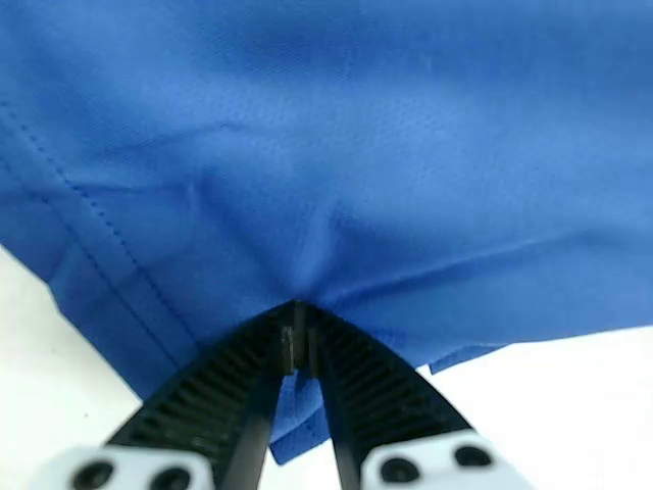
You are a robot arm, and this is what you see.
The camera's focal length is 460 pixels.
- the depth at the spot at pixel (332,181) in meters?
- 0.119 m
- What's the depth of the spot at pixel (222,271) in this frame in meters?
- 0.124 m
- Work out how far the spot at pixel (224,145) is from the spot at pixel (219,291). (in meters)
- 0.039 m
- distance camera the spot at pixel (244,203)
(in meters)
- 0.118 m
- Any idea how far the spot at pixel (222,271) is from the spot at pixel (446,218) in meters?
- 0.062 m
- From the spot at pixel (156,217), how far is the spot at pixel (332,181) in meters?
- 0.046 m
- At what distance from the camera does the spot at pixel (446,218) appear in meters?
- 0.126 m
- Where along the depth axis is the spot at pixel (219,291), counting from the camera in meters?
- 0.125 m
